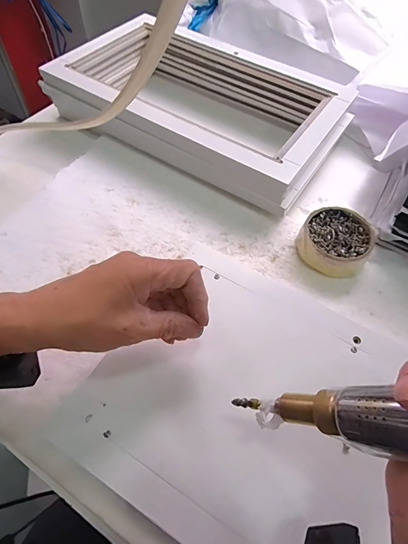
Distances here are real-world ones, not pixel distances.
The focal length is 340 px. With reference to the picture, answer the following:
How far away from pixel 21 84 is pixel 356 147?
1.501m

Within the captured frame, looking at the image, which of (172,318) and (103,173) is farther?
(103,173)

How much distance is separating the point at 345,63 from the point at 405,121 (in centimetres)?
15.9

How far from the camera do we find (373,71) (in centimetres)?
58.6

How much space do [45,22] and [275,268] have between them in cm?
143.0

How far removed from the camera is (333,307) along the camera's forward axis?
1.285 ft

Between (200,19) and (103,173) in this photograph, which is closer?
(103,173)

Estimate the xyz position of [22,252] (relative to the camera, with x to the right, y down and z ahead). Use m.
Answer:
(-0.222, -0.023, 0.412)

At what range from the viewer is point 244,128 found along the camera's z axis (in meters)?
0.653

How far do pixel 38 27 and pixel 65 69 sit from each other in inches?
40.42

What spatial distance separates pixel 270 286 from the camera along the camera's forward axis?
40.0 centimetres

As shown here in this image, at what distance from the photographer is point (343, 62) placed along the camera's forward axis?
0.593 m

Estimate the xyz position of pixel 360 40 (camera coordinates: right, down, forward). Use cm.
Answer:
(27.4, -40.7, 59.1)

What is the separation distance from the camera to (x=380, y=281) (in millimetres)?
417

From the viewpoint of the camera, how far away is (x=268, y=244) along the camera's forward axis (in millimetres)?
440

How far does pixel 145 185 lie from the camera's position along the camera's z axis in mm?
486

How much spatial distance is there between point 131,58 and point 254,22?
0.759 feet

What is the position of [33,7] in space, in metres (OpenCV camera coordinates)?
(-0.601, -0.931, 1.187)

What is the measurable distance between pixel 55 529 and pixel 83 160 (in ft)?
1.689

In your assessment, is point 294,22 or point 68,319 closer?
point 68,319

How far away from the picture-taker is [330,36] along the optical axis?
1.934 feet

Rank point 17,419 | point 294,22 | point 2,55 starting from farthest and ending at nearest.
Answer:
point 2,55, point 294,22, point 17,419

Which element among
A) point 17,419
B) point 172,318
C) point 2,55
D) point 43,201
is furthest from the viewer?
point 2,55
